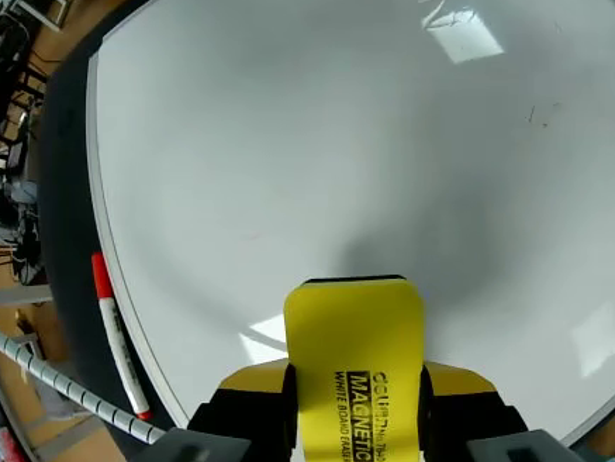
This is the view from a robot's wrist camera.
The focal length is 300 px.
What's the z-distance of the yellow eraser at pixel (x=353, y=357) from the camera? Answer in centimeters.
9.2 cm
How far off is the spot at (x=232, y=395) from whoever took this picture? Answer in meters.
0.076 m
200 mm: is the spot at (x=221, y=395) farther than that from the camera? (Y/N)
N
